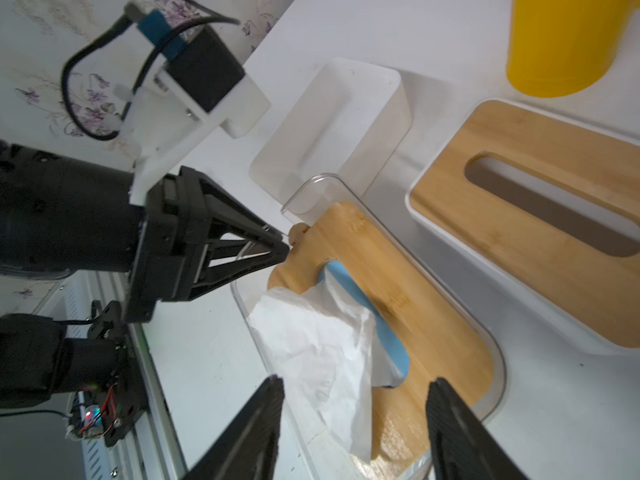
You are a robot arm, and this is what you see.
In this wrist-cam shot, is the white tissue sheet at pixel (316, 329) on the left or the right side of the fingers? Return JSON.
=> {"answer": "left"}
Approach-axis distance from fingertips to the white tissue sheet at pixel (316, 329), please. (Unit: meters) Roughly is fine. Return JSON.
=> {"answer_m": 0.07}
